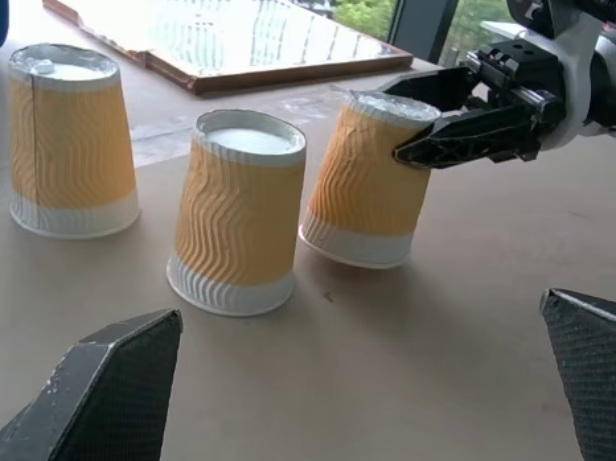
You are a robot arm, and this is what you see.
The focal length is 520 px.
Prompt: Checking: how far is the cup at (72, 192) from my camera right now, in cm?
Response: about 27.5 cm

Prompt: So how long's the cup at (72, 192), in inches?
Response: about 4.0 in

